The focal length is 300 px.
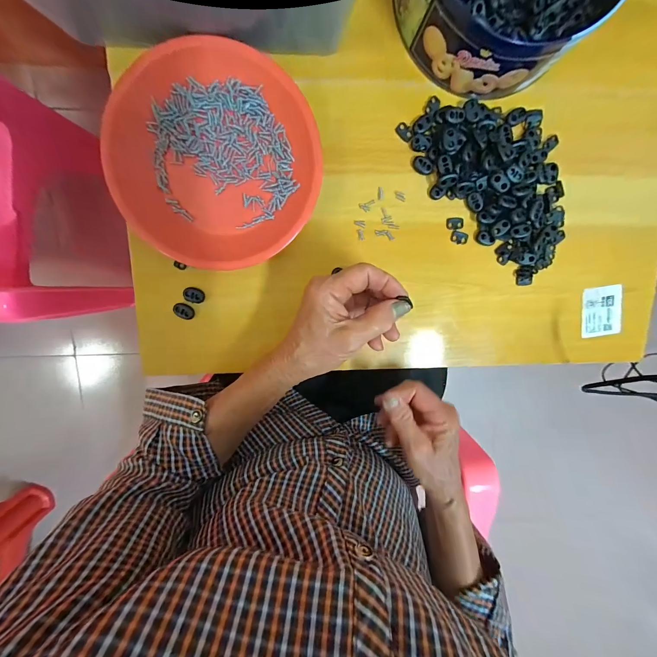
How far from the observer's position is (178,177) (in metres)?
0.299

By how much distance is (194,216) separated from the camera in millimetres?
308

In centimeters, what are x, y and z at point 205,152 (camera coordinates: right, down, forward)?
(-12.0, -17.2, 29.5)

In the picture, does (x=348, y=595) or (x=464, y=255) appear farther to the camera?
(x=464, y=255)

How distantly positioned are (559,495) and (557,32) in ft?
4.244

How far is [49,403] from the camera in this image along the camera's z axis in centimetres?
124.2

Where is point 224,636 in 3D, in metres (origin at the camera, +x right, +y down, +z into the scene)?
(-0.051, 0.151, 0.147)

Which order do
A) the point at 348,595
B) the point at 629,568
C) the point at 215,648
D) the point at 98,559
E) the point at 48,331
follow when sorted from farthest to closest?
the point at 48,331, the point at 629,568, the point at 98,559, the point at 348,595, the point at 215,648

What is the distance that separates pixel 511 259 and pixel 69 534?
463 millimetres

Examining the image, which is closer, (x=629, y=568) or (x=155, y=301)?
(x=155, y=301)

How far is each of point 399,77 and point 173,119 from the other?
248mm

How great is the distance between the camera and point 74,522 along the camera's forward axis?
0.709 feet

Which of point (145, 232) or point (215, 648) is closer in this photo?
point (215, 648)

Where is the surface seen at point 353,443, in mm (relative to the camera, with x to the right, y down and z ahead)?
(31, 140, 367)

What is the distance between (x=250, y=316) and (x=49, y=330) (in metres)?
1.378

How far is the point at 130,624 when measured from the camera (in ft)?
0.462

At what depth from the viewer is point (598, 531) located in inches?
40.04

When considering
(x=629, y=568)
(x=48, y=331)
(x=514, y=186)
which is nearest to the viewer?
(x=514, y=186)

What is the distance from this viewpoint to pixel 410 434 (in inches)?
11.57

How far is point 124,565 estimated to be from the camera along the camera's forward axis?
0.197 metres

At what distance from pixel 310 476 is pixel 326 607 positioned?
0.134 metres

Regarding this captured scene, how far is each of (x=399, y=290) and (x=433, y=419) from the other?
0.135m

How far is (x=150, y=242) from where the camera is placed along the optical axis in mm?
296
